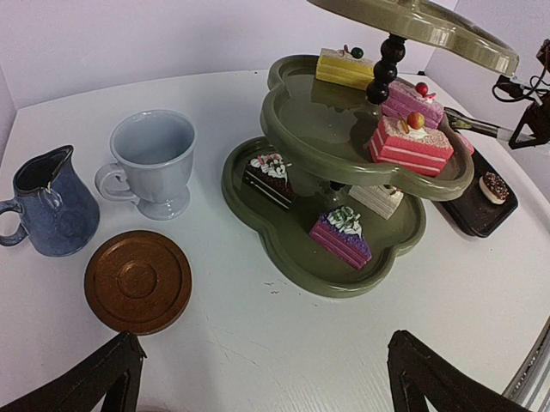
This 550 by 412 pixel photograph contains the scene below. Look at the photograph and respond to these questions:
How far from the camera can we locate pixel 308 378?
0.773ft

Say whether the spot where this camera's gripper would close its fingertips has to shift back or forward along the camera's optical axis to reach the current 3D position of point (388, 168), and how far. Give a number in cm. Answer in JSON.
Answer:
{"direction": "forward", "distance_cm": 11.7}

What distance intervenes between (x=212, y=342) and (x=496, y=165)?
2.345 ft

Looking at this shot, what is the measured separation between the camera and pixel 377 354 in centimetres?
25.8

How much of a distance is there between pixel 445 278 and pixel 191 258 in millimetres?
323

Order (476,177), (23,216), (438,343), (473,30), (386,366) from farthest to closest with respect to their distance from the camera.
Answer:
(476,177) → (438,343) → (386,366) → (23,216) → (473,30)

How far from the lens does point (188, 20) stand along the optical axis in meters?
0.454

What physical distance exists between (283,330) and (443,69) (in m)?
0.954

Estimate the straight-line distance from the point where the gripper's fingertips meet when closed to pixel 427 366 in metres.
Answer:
0.054

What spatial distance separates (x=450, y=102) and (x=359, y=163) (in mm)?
747

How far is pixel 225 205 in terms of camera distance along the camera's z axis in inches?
13.58

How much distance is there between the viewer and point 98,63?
436 millimetres

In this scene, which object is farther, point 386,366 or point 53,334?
point 386,366

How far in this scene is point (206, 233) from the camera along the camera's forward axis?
0.315 meters

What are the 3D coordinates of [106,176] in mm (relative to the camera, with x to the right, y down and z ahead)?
(-146, -22, 237)

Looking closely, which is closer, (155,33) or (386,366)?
(386,366)

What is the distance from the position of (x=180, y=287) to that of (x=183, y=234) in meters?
0.065

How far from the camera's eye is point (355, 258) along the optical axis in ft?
1.002

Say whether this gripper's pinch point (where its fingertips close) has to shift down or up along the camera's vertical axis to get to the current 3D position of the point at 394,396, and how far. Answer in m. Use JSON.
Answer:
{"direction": "down", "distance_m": 0.018}

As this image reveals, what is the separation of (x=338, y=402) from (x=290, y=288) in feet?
0.415

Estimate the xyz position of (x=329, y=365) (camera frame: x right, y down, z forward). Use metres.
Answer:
(0.060, 0.158, 0.246)

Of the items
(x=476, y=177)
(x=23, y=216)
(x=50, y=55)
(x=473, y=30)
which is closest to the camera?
(x=473, y=30)

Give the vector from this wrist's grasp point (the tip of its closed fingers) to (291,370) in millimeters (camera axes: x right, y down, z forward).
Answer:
(23, 104, 145)

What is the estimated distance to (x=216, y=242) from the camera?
0.311m

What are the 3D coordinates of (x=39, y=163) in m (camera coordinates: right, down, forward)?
(-0.230, -0.038, 0.231)

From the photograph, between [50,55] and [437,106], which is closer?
[437,106]

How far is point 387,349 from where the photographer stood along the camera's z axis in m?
0.262
